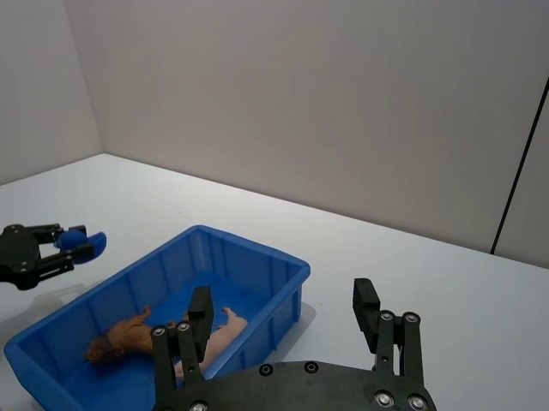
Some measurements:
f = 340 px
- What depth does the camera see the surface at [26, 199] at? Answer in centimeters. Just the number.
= 70.2
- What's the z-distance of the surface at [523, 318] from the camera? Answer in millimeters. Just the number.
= 375
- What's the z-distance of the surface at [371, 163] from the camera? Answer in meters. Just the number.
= 0.531
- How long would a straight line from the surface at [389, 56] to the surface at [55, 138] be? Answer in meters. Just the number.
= 0.788
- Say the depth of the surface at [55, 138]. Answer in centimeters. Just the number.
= 82.5
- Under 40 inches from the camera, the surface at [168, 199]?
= yes
